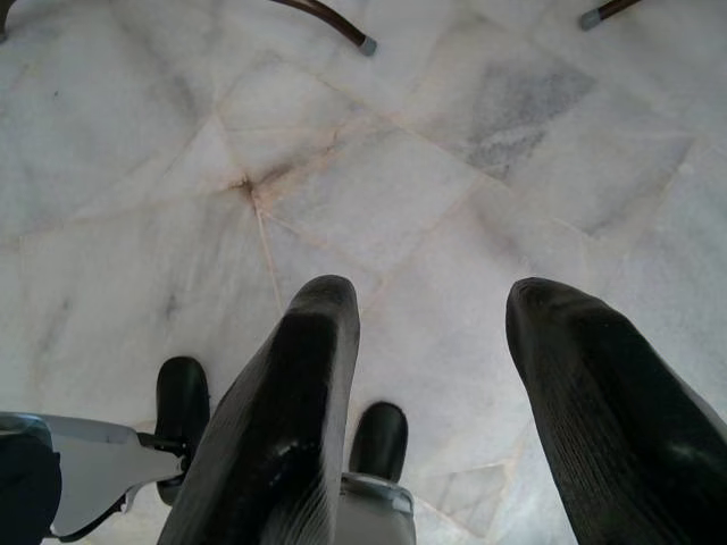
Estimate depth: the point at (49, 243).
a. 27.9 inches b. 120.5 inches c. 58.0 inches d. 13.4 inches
a
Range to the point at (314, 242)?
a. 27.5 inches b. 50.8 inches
a
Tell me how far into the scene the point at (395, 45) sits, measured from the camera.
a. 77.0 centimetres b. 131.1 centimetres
a
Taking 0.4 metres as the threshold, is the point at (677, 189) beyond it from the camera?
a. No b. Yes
b
